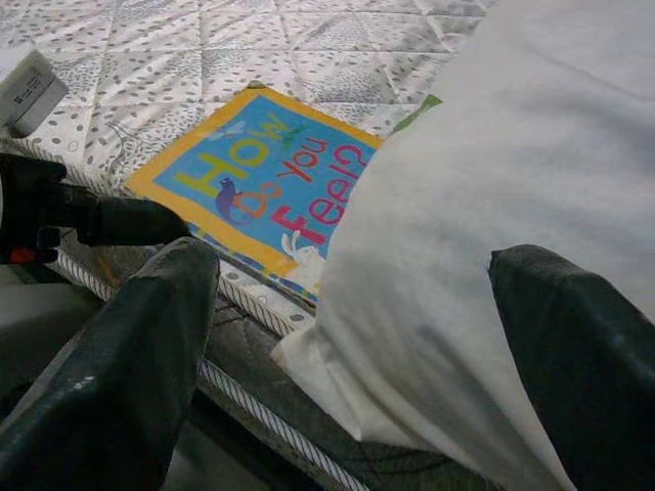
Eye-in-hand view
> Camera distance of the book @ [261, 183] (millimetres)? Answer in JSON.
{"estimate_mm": 325}
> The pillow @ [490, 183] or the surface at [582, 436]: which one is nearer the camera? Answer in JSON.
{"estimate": "surface at [582, 436]"}
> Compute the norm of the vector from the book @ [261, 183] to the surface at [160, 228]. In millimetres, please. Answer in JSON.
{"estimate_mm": 88}
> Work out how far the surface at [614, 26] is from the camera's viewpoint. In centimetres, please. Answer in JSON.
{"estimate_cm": 20.1}
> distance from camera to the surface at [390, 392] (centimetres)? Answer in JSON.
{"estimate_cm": 19.1}
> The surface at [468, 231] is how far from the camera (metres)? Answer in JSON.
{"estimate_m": 0.164}
